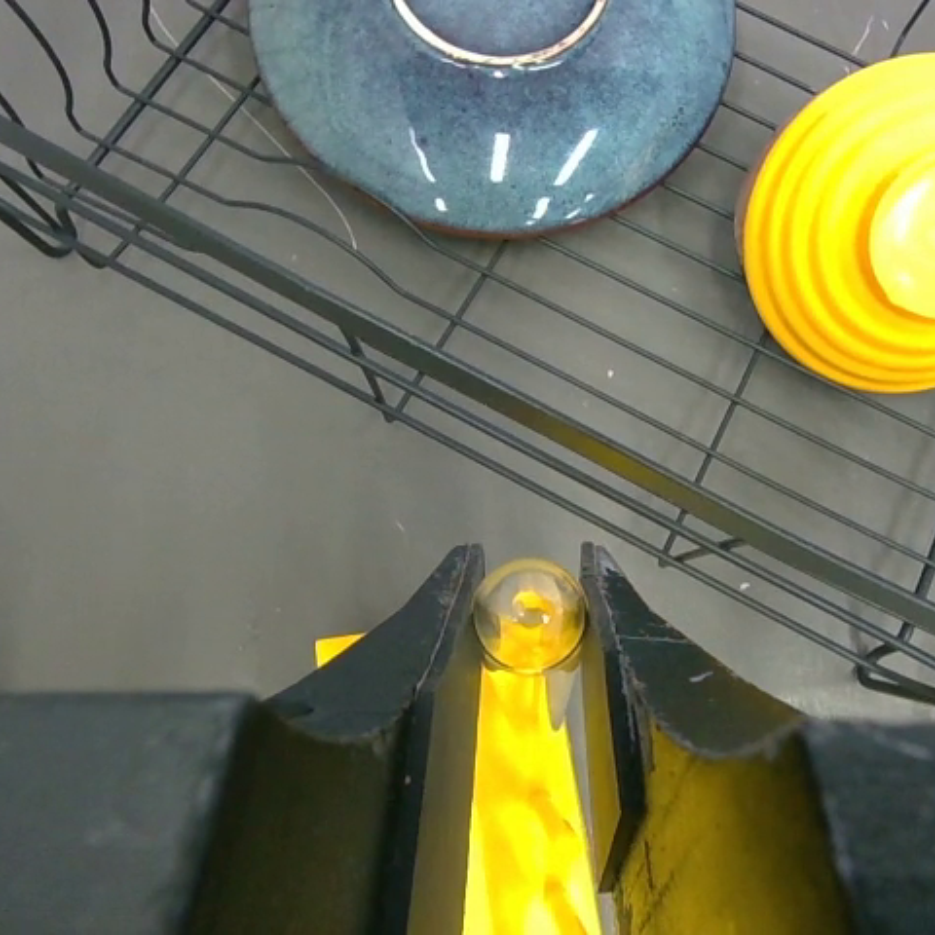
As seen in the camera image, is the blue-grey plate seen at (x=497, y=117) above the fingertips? Yes
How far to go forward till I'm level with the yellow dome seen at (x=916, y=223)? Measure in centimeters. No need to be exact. Approximately 15 centimetres
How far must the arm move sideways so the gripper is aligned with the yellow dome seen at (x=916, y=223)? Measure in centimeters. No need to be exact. Right: 13 centimetres
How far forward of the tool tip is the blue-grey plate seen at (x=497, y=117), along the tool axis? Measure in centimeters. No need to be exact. Approximately 22 centimetres
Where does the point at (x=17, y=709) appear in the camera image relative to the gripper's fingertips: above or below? Below
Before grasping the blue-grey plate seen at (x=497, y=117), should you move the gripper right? No
